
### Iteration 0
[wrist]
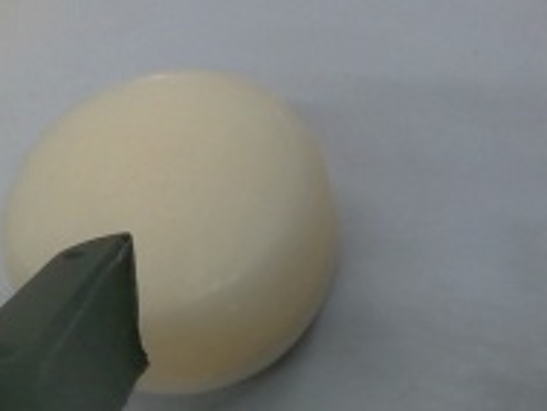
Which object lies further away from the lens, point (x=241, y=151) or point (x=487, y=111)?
point (x=487, y=111)

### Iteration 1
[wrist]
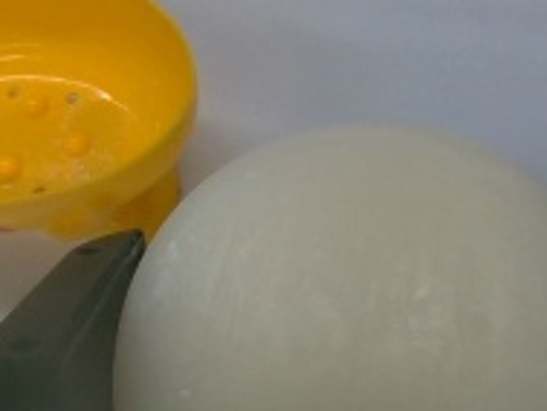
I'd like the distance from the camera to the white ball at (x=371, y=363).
about 0.067 meters
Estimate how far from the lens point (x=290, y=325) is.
about 0.069 meters

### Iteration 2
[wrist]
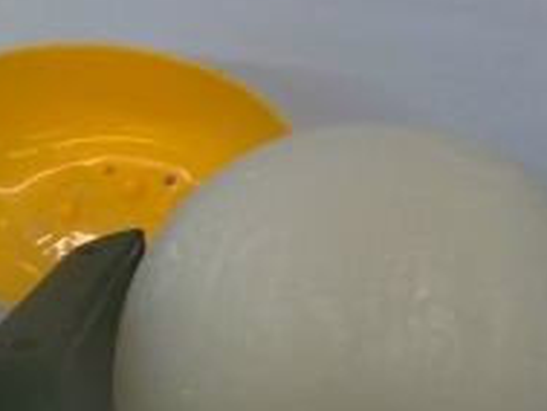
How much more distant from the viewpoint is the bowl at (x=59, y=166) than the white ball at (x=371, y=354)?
about 0.131 meters
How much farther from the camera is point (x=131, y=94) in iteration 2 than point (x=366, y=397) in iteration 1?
0.121 meters

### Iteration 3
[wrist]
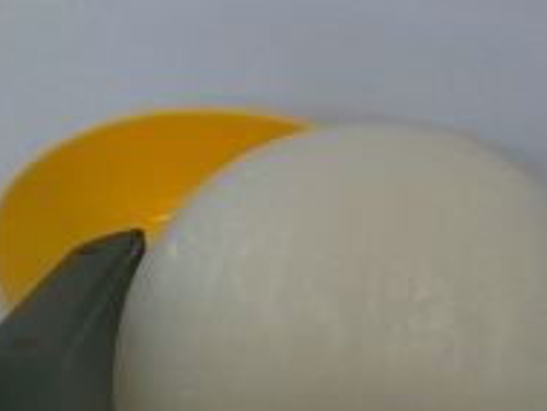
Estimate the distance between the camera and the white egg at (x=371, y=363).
about 0.067 meters
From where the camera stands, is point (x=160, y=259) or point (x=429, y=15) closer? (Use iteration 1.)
point (x=160, y=259)
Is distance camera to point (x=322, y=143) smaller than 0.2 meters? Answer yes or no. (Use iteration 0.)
yes
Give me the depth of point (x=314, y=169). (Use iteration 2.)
about 0.079 meters
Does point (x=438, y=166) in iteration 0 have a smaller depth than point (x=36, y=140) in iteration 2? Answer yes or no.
yes
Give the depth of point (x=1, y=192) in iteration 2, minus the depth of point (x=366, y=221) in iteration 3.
0.122 meters
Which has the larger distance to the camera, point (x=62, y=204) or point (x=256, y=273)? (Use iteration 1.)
point (x=62, y=204)
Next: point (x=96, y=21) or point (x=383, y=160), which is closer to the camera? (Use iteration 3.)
point (x=383, y=160)
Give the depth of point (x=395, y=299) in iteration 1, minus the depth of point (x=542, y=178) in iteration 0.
-0.081 meters
